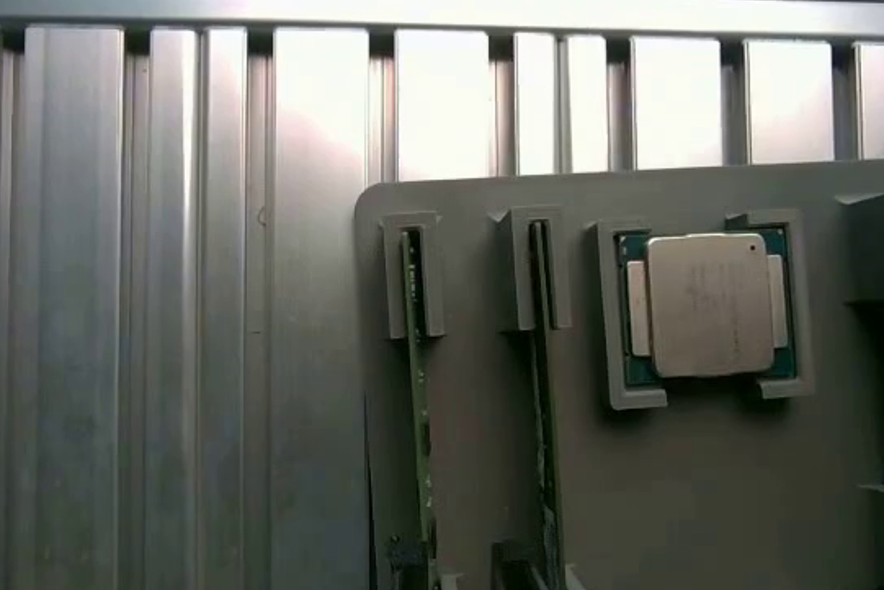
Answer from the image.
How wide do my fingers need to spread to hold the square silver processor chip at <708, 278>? 1.5 in
